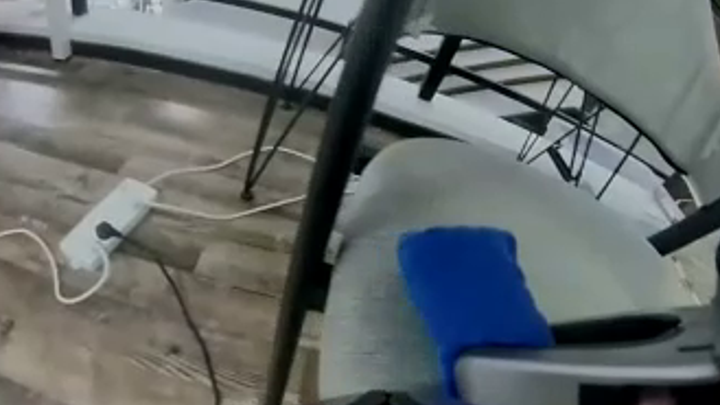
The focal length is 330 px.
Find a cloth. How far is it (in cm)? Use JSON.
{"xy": [473, 296], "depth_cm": 13.7}
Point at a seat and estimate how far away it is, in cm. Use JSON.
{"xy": [572, 224], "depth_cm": 30.1}
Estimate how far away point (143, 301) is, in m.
0.51
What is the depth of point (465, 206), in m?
0.26
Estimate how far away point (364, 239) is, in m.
0.20
